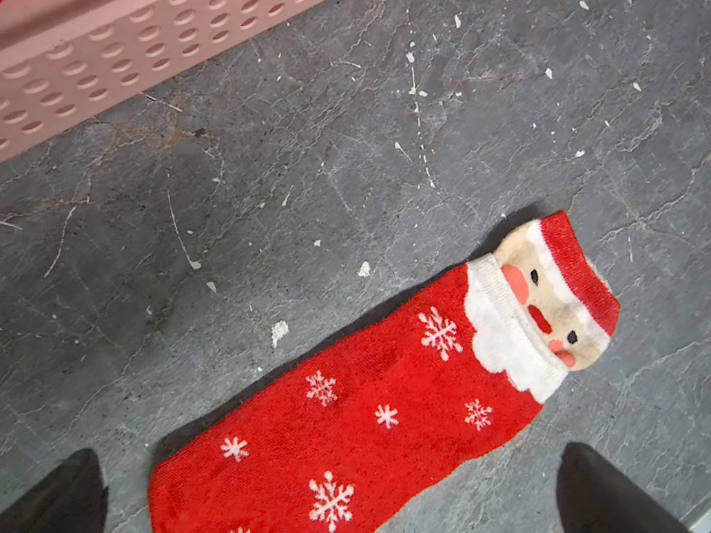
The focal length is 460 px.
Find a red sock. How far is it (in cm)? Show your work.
Position in the image: (284, 486)
Edges: (328, 348), (426, 487)
Apparent size = √((426 − 328)² + (487 − 348)²) = 170 px
Actual size ≈ 7.8 cm
Depth = focal length × actual size ÷ apparent size = 460 × 7.8 ÷ 170 = 21.1 cm
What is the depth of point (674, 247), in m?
0.27
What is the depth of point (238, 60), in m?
0.24
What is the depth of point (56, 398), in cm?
20.7
